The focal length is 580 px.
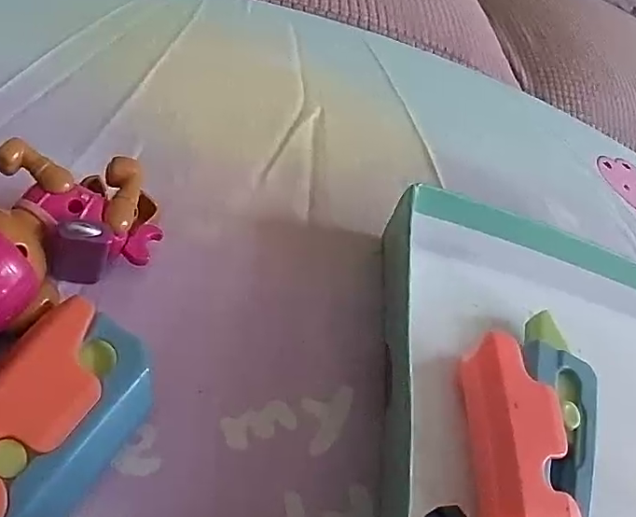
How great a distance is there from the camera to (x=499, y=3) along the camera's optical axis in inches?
22.68

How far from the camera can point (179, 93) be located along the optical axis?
243mm

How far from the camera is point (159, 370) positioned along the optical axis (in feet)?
0.545

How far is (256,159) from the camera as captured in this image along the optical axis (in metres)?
0.232

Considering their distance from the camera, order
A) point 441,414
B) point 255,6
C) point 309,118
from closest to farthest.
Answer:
point 441,414 < point 309,118 < point 255,6

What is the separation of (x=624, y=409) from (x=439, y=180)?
0.425 feet

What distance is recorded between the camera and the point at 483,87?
34.7cm

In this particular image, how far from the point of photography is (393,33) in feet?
1.253

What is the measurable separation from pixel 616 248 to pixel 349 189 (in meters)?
0.159

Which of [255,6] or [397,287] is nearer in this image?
[397,287]

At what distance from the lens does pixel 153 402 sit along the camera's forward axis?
160mm

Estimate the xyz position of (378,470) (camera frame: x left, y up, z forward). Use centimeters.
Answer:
(-2.1, -6.5, 17.0)

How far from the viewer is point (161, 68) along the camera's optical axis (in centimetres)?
25.1

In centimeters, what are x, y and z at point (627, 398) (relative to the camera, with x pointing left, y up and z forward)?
(-13.9, -5.3, 22.2)

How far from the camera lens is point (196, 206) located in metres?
0.207

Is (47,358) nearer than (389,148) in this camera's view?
Yes

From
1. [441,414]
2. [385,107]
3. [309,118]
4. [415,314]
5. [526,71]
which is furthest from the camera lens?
[526,71]

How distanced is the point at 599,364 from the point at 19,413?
0.223 metres

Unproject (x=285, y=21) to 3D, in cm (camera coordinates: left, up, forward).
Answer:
(1.3, 13.9, 31.8)

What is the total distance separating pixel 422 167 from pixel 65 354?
18.1cm

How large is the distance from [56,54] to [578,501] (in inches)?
10.95

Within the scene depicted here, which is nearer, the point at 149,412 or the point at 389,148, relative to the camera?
the point at 149,412

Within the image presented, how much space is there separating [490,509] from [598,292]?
0.423 ft
